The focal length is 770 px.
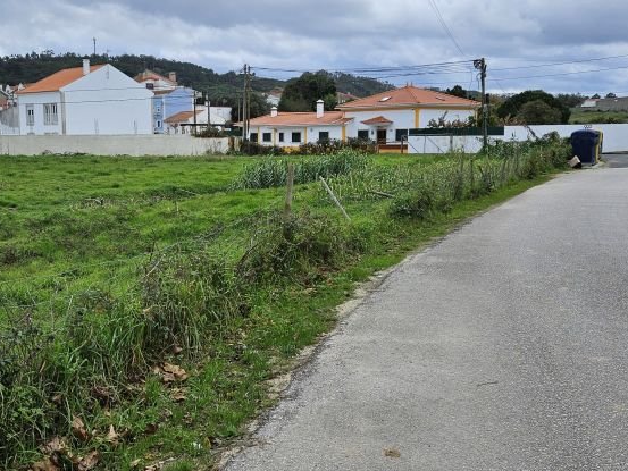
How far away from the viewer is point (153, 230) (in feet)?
49.8

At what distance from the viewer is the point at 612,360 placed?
19.8ft

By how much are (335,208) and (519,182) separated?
1168 centimetres

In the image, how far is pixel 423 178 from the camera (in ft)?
53.5

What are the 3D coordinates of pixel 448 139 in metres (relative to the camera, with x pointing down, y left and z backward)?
(-5.72, -7.89, -46.32)

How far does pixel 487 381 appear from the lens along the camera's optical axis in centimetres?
558

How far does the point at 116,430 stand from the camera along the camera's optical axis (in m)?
4.62

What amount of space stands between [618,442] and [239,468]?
2.18 meters

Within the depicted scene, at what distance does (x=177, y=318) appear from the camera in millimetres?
6256

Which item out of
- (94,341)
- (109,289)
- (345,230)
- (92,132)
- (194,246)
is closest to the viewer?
(94,341)

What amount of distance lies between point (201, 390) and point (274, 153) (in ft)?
136

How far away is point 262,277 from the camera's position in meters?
8.47

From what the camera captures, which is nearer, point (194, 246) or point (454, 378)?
point (454, 378)

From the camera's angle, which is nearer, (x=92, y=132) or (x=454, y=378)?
(x=454, y=378)

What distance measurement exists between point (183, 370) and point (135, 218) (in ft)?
38.3

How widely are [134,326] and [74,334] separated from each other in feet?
1.87

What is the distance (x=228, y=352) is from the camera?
251 inches

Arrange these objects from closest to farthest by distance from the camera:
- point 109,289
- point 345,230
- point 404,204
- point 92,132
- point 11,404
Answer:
point 11,404, point 109,289, point 345,230, point 404,204, point 92,132

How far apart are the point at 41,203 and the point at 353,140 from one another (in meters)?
35.9

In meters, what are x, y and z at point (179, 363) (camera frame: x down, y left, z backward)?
(1.01, 1.05, -5.97)

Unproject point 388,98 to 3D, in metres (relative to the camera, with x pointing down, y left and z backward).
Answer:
(-12.36, -6.68, -69.86)

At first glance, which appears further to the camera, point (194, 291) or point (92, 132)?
point (92, 132)

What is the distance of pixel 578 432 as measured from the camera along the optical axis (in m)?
4.68
